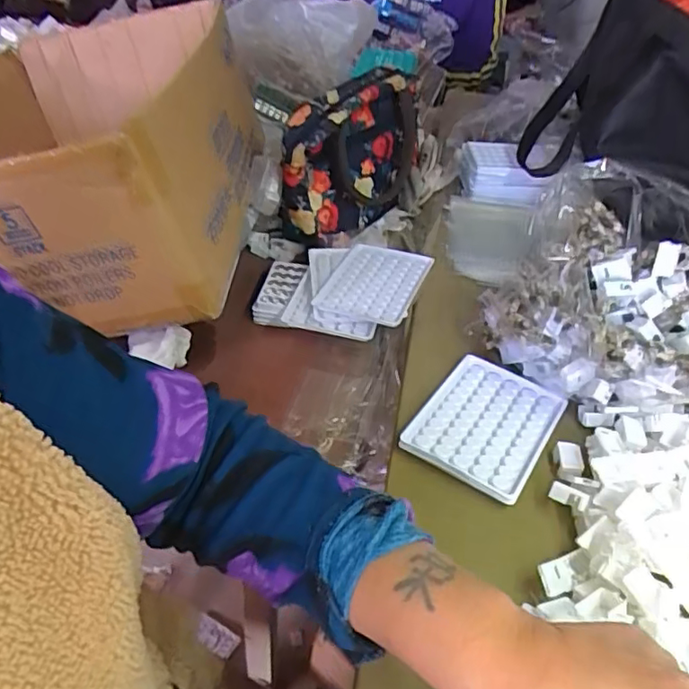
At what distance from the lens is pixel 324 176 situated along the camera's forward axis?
2.219 ft

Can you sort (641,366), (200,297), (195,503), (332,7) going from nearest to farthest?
(195,503) → (641,366) → (200,297) → (332,7)

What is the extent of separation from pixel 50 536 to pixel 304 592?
129 mm

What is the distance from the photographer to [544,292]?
0.50m

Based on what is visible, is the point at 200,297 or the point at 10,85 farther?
the point at 10,85

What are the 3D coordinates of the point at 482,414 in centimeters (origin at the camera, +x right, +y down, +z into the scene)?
(11.2, 5.7, 48.7)

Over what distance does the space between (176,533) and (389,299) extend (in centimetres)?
32.7

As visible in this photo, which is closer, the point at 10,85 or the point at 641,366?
the point at 641,366

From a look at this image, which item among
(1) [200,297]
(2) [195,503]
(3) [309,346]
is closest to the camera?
(2) [195,503]

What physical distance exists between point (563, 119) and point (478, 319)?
1.427 feet

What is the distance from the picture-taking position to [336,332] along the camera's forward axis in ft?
1.95

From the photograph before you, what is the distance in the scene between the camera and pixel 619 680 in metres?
0.25

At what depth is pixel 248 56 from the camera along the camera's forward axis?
84.6 centimetres

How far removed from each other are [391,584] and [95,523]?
0.14m

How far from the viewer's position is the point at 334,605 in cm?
29.3

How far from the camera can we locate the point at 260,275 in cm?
69.0

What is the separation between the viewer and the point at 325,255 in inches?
26.54

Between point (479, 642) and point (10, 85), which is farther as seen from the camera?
point (10, 85)

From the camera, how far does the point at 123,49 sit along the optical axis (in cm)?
75.7

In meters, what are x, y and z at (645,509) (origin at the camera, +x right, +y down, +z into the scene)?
(0.194, 0.107, 0.386)

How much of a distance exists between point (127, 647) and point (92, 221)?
311mm

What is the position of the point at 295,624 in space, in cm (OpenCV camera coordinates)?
(-8.9, 50.4, 107.8)

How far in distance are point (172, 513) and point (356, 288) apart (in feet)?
1.10
